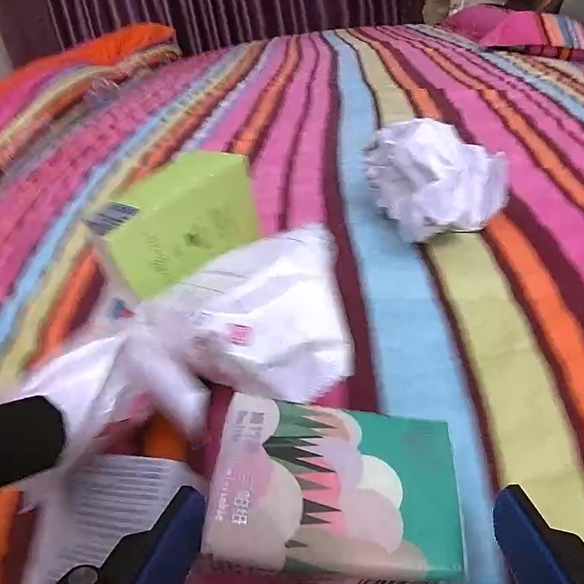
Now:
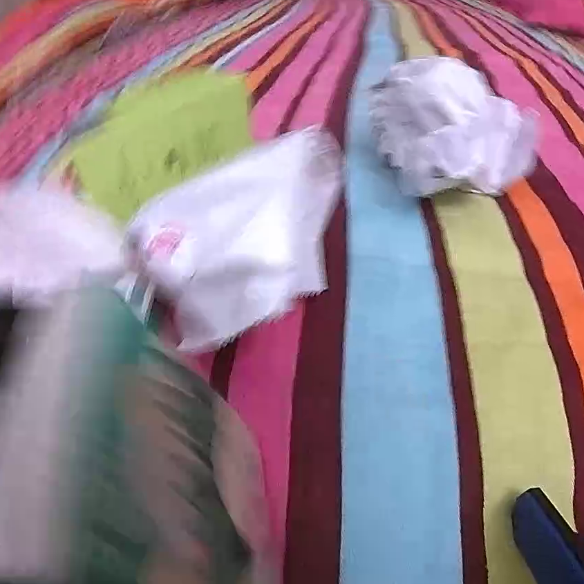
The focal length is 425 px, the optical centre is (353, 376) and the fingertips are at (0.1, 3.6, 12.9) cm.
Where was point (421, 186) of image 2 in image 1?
[417, 233]
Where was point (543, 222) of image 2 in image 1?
[521, 248]
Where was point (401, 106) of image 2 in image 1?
[389, 166]
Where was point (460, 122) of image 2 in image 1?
[443, 177]
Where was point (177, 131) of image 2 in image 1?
[194, 212]
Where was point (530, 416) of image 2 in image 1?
[531, 406]
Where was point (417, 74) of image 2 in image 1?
[399, 137]
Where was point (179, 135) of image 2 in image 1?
[195, 214]
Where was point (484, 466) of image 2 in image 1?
[500, 448]
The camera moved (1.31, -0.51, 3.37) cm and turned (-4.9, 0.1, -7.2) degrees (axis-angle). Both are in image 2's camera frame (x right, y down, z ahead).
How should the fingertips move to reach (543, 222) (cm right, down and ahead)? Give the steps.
Same point in image 1: (521, 248)
Lens distortion: too large to triangulate
Depth ≈ 17.0 cm
Right of the camera ≈ 8.6 cm
Down from the camera ≈ -7.0 cm
From the fingertips = (right, down, depth) - fingertips = (8.6, -7.0, 17.0) - (0.1, 3.6, 12.9) = (8.5, -10.6, 4.1) cm
Between the fingers? no
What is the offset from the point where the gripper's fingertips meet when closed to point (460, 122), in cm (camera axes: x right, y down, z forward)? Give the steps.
Same point in image 1: (443, 177)
Lens distortion: too large to triangulate
Depth ≈ 14.0 cm
Right of the camera ≈ 4.2 cm
Down from the camera ≈ -9.9 cm
From the fingertips = (right, down, depth) - fingertips = (4.2, -9.9, 14.0) - (0.1, 3.6, 12.9) = (4.1, -13.5, 1.1) cm
Between the fingers? no
